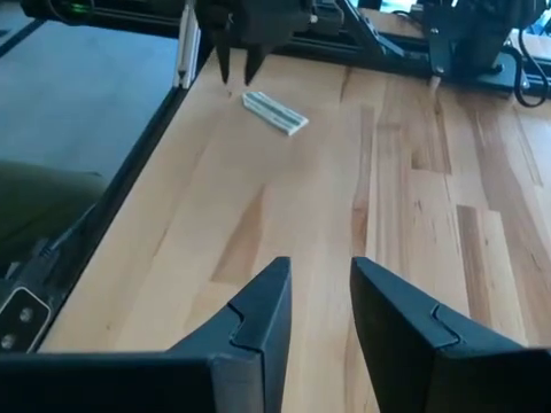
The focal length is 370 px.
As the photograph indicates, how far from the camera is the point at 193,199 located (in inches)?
14.08

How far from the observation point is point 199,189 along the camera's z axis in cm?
36.5

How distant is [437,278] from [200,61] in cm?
39.4

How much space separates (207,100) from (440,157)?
0.915 feet

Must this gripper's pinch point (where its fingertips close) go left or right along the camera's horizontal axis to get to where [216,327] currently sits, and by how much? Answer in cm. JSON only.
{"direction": "left", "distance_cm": 2.5}

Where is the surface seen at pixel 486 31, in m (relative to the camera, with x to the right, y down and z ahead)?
(0.264, -0.220, 0.454)

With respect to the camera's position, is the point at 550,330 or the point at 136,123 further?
the point at 136,123

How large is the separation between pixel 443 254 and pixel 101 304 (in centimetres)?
29.0

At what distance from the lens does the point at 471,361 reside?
50mm

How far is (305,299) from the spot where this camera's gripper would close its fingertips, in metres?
0.199

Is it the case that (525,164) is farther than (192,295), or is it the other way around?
(525,164)

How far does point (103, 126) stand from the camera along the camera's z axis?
1.535m

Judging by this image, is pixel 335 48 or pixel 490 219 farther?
pixel 335 48

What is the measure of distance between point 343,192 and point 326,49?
241 mm

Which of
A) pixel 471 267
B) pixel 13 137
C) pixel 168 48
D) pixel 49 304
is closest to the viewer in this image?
pixel 49 304

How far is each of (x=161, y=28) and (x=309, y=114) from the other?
0.258 metres

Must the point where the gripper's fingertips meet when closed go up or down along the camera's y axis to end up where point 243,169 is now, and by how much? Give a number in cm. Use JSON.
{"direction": "up", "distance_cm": 5.7}

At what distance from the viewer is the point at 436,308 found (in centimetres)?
7.2

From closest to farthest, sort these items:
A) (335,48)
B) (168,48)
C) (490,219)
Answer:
(490,219) → (335,48) → (168,48)

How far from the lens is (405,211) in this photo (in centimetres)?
35.9

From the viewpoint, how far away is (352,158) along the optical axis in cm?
40.2

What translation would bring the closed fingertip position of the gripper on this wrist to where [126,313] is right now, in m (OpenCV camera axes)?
(-0.128, 0.063, 0.179)

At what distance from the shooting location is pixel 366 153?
0.408 metres

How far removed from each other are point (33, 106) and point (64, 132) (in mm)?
241

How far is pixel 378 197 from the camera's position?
0.369m

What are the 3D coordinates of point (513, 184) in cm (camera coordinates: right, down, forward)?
(25.6, -2.4, 38.8)

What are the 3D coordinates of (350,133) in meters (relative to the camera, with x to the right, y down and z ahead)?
(0.087, -0.084, 0.427)
